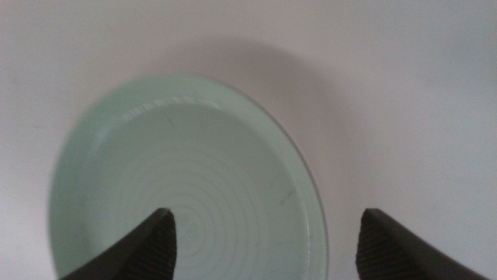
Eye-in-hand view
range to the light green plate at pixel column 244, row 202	8.2 inches
